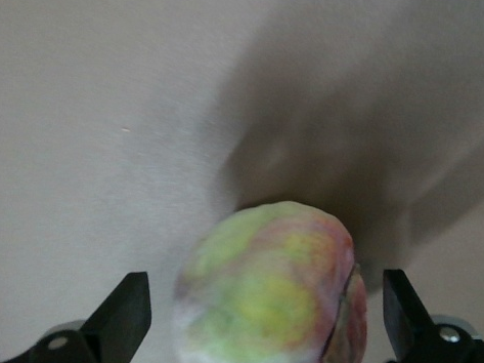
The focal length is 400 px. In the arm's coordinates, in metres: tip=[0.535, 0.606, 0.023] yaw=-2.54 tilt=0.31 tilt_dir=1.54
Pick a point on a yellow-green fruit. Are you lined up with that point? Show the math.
Yellow-green fruit: pixel (270, 297)
Spot straight below the gripper: (277, 247)
Error right in the image ≈ 0.011 m
Error up in the image ≈ 0.027 m, after correcting for the viewing angle (in raw pixels, the point is below the landing spot)
Image right, in the arm's axes = (cos(yaw), sin(yaw)) = (cos(-2.54), sin(-2.54)) = (-0.824, -0.566)
Image up, in the arm's axes = (-sin(yaw), cos(yaw)) = (0.566, -0.824)
Move = error right · image right + error up · image up = 0.011 · (-0.824, -0.566) + 0.027 · (0.566, -0.824) = (0.006, -0.028) m
Target = tip + move = (0.535, 0.606) + (0.006, -0.028) = (0.541, 0.578) m
Distance to move = √(0.006² + (-0.028)²) = 0.029 m
Lined up (within 0.02 m)? 0.029 ≥ 0.02, so no
